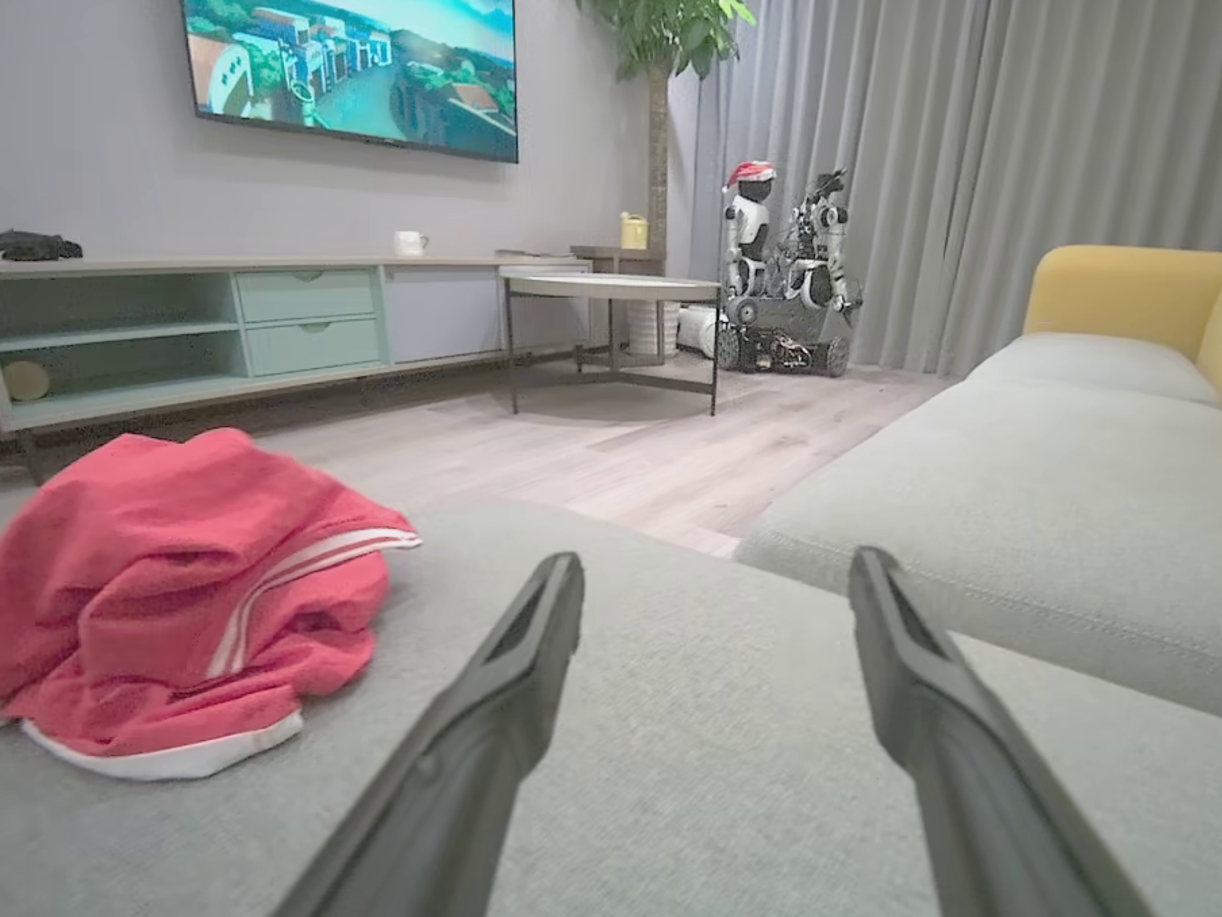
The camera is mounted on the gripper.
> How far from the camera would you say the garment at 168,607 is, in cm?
Its depth is about 29.1 centimetres.
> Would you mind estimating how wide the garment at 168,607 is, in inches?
The garment at 168,607: about 6.3 inches.
